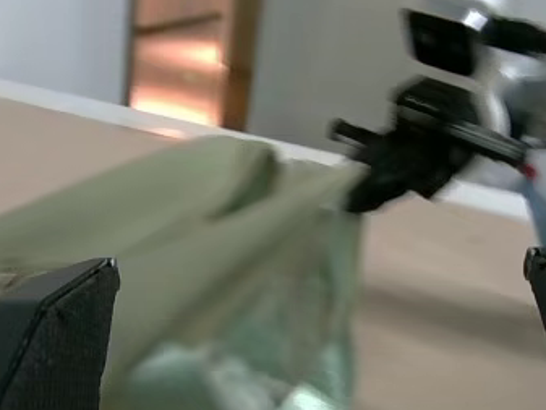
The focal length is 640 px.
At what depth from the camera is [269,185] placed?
0.283 m

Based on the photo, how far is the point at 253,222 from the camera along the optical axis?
235 mm

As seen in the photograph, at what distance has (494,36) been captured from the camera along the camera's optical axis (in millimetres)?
341

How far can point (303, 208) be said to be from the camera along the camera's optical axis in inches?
10.23

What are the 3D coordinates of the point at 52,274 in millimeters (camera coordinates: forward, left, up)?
(96, 33, -10)

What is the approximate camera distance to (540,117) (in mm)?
397

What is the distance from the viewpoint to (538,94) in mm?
390

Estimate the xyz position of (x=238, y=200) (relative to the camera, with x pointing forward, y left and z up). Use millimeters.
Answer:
(273, 14, 2)

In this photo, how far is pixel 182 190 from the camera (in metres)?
0.267

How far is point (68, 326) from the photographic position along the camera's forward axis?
8.0 centimetres

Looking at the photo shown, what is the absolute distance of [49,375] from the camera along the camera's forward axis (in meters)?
0.073
